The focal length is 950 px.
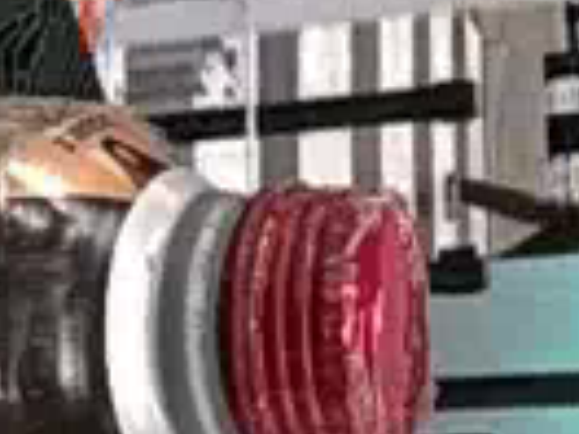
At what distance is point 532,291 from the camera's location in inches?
82.45

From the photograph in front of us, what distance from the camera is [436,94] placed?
166.1 cm

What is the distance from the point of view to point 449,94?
5.412 ft

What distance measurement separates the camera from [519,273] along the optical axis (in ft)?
6.947

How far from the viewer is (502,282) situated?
6.974 ft

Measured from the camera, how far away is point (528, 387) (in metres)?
1.282

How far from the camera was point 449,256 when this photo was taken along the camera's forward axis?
164.5 cm
